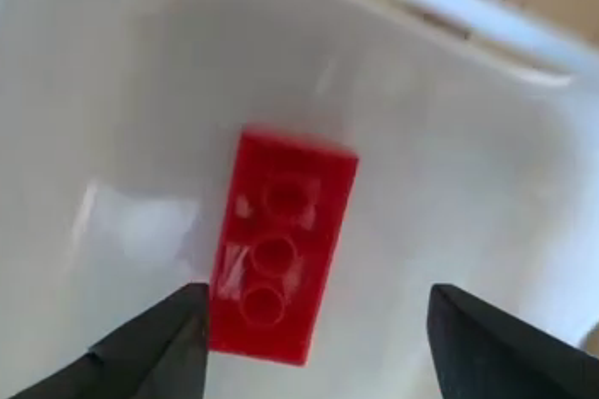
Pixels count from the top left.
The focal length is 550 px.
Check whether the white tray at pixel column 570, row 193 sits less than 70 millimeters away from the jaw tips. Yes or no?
No
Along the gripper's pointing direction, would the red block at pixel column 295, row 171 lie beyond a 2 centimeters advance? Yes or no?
Yes
